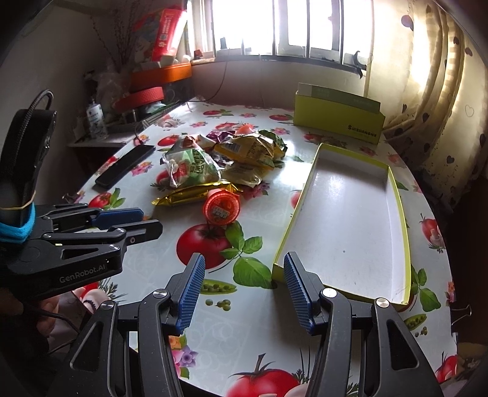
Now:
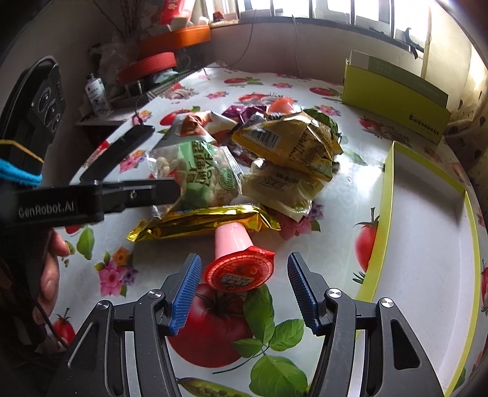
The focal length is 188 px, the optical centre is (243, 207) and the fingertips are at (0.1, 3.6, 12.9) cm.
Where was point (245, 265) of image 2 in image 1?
[224, 200]
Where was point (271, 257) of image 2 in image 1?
[237, 197]
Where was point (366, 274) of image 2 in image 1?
[294, 211]
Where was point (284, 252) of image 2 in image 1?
[246, 205]
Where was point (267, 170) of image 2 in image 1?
[234, 165]
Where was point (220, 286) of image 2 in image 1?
[211, 217]
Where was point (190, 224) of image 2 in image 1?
[191, 192]
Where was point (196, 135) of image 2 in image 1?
[193, 147]
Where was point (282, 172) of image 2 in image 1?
[243, 165]
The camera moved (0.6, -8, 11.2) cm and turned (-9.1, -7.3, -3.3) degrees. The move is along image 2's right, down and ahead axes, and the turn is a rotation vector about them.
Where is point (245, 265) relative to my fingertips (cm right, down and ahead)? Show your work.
Same point in image 1: (224, 200)
Lens distortion: small
Corrected for the turn = (224, 200) rotated by (9.1, 7.3, 3.3) degrees = (249, 169)
Shift in y = 169 − 265 = -96 px
Pixels from centre = 169 − 207 = -38 px
Depth = (focal length × move down − pixels from centre × move ahead) ÷ shift = (188 × (-8) − (-38) × 11.2) ÷ (-96) = (-1504 − (-425.6)) ÷ (-96) = -1078.4 ÷ (-96) = 11.2 cm
Right of the camera = (x − centre x) × depth ÷ focal length = (245 − 243) × 11.2 ÷ 188 = 0.1 cm
Down from the camera = (y − centre y) × depth ÷ focal length = (265 − 207) × 11.2 ÷ 188 = 3.5 cm
From the fingertips = (right, down, depth) − fingertips = (0.1, 3.5, 11.2) − (0.1, 3.6, 12.9) = (0.0, -0.1, -1.7) cm
Between the fingers? yes
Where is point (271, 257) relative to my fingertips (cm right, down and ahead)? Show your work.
Same point in image 1: (237, 197)
Lens distortion: small
Corrected for the turn = (237, 197) rotated by (9.1, 7.3, 3.3) degrees = (263, 167)
Shift in y = 167 − 257 = -90 px
Pixels from centre = 167 − 207 = -40 px
Depth = (focal length × move down − pixels from centre × move ahead) ÷ shift = (188 × (-8) − (-40) × 11.2) ÷ (-90) = (-1504 − (-448)) ÷ (-90) = -1056 ÷ (-90) = 11.7 cm
Right of the camera = (x − centre x) × depth ÷ focal length = (271 − 243) × 11.7 ÷ 188 = 1.7 cm
Down from the camera = (y − centre y) × depth ÷ focal length = (257 − 207) × 11.7 ÷ 188 = 3.1 cm
From the fingertips = (right, down, depth) − fingertips = (1.7, 3.1, 11.7) − (0.1, 3.6, 12.9) = (1.6, -0.5, -1.2) cm
Between the fingers? yes
